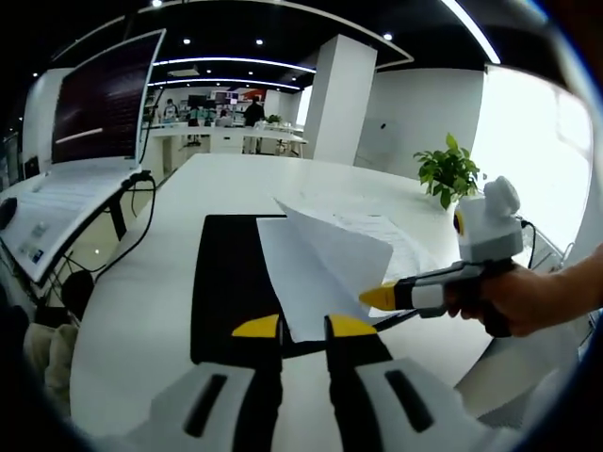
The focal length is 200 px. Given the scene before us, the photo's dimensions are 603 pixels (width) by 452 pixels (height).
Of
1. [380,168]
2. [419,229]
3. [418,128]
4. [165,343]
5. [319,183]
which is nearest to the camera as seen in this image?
[165,343]

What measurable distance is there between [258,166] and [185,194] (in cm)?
40.6

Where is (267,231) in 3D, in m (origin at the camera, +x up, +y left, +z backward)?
(-0.011, 0.072, -0.389)

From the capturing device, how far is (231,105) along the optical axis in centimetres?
409.4

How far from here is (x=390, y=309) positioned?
0.176 metres

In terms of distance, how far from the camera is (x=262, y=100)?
583.3 centimetres

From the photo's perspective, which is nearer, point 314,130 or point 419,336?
point 419,336

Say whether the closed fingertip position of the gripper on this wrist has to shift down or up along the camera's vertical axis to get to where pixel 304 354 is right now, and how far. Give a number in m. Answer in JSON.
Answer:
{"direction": "down", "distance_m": 0.085}

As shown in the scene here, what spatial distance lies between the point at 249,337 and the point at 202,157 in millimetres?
973

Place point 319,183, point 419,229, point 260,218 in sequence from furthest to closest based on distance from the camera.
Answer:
point 319,183 → point 419,229 → point 260,218

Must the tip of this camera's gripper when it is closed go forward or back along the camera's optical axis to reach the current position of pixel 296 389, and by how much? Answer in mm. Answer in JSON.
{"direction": "forward", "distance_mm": 33}

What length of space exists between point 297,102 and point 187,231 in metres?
7.317

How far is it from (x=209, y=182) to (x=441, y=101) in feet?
10.492

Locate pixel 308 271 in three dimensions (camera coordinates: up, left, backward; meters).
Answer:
(-0.072, -0.008, -0.306)

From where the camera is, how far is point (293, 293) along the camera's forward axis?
0.863 ft

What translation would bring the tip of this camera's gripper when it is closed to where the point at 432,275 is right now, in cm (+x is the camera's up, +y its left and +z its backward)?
(0.9, -12.6, -4.8)

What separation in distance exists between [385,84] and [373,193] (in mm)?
3618

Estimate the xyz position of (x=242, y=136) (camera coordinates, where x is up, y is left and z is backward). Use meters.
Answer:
(1.062, 0.722, -2.106)

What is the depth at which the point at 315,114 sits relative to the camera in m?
2.714

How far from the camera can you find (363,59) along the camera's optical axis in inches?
85.27

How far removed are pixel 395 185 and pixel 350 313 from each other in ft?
3.146

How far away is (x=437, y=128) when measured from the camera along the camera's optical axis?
211.4 cm

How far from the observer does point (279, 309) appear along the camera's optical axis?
23.7cm

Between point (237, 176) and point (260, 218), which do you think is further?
point (237, 176)

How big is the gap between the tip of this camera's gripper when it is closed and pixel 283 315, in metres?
0.129

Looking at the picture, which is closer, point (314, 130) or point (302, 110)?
point (314, 130)

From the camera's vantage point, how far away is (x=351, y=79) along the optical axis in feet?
7.636
